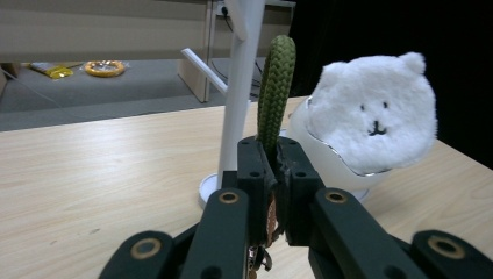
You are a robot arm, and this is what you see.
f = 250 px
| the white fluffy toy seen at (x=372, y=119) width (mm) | 141 |
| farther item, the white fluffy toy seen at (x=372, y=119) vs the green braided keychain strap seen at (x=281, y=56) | white fluffy toy |
